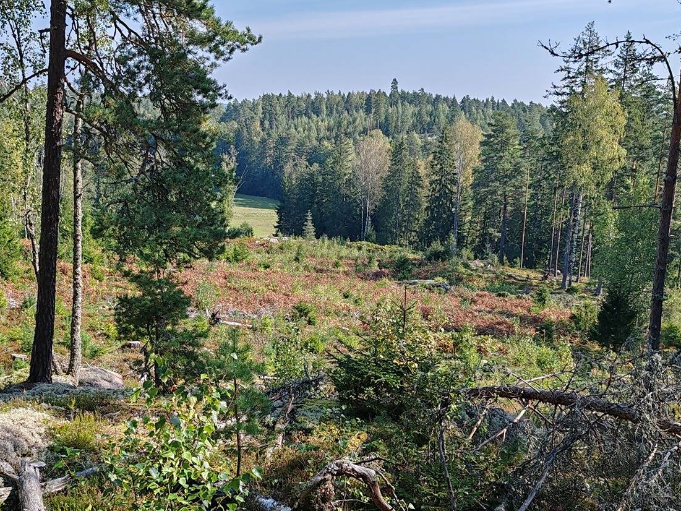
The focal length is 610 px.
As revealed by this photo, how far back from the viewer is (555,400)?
7051mm

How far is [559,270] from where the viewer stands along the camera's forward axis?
5723 cm

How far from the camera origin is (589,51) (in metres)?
11.2

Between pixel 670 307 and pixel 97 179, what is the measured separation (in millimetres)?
28367

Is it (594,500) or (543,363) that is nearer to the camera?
(594,500)

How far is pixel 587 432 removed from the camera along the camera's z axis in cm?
655

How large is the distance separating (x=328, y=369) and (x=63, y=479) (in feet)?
14.6

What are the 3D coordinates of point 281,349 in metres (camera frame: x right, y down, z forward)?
(-1.35, 2.15, 13.63)

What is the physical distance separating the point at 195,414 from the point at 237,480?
478 mm

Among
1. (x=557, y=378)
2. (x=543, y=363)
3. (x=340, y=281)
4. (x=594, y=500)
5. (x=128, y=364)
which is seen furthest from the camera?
(x=340, y=281)

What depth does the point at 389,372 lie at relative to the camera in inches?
331

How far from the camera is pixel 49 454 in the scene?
7656 mm

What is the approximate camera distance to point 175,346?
11.5m

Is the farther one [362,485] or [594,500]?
[594,500]

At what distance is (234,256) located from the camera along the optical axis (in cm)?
2750

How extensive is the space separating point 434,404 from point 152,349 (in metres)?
5.32

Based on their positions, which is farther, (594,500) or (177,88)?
(177,88)

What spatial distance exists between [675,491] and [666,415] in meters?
0.78

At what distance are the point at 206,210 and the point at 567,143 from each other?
109ft

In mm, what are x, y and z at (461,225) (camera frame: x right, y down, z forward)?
(12188, -2780, 64086)

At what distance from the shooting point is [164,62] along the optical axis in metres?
11.1

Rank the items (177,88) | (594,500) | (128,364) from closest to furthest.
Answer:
1. (594,500)
2. (177,88)
3. (128,364)

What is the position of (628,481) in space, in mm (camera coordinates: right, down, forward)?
(2972, 2347, 6247)
